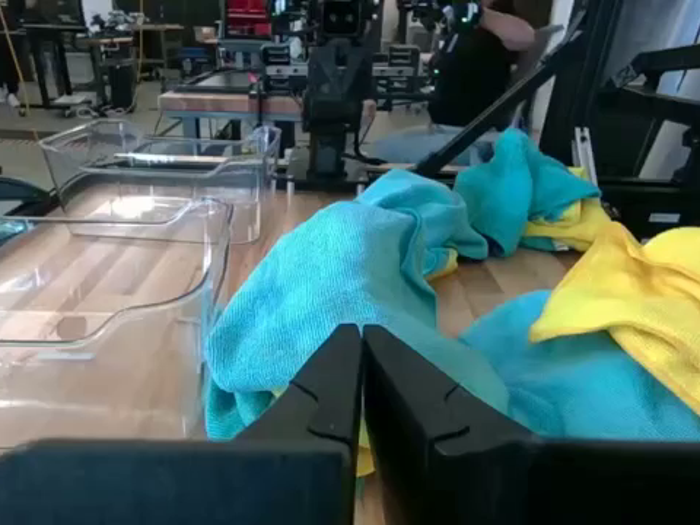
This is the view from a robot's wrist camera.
- How far forward of the tool tip is the yellow towel at (683, 293), along the tool axis?
A. 39 cm
B. 82 cm
C. 9 cm
D. 19 cm
- D
- The teal fabric at (339, 274) — how far ahead of the fingertips along the approach axis?
A. 9 cm
B. 17 cm
C. 30 cm
- B
- Based on this wrist cam shot, is the yellow towel at (683, 293) left of where the TCP is now?
A. Yes
B. No
- B
- Tell me whether the teal towel at (585, 394) is above or below the gripper axis in the wrist view, and how far.
A. up by 12 cm
B. down by 12 cm
- B
- Determine whether the teal towel at (585, 394) is positioned to the right of the gripper in the frame.
A. Yes
B. No
- A
- would 6 cm of forward travel leave the gripper short of the teal towel at (585, 394)
A. Yes
B. No
- A
